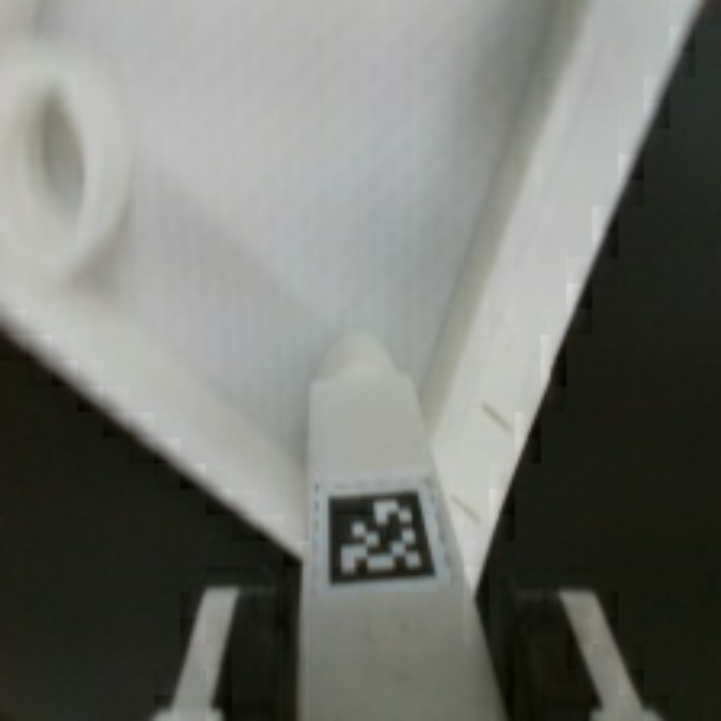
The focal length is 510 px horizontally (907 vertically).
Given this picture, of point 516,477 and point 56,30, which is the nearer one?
point 56,30

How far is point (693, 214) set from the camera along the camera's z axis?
18.5 cm

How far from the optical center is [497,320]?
0.513 feet

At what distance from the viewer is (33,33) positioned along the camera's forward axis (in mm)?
156

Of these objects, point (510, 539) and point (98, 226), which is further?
point (510, 539)

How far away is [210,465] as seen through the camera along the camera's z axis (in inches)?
6.04

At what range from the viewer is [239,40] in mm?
162

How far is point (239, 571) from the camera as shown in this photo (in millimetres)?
191

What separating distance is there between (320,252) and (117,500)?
0.291 feet

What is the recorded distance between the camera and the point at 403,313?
179mm

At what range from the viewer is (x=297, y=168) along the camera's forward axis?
0.169 m

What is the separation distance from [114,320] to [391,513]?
0.118 meters

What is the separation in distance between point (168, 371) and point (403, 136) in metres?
0.089

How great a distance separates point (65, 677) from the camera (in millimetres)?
192

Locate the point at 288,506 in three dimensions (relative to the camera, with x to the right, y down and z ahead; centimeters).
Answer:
(-2.4, 2.7, 15.7)

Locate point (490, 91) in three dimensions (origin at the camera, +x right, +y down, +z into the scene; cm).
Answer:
(4.2, -4.9, 17.0)

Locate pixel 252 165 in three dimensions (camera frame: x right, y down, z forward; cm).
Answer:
(-3.7, -3.5, 16.8)

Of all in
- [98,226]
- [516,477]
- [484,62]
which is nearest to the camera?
[98,226]

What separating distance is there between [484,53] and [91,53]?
12.5 cm

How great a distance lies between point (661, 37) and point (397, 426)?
10.2 cm

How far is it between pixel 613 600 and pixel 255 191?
0.541ft

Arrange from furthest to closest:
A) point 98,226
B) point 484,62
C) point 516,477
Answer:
point 516,477 > point 484,62 > point 98,226

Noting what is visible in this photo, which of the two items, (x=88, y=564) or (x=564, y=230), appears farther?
(x=88, y=564)
